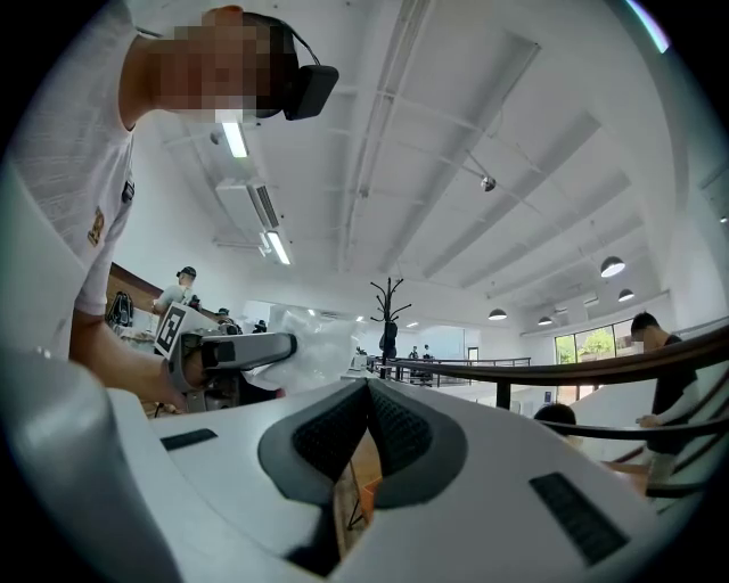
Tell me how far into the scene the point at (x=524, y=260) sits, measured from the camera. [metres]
4.17 metres.
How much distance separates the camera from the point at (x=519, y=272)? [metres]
4.78 metres.
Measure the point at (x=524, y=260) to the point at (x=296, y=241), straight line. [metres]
6.83 metres.
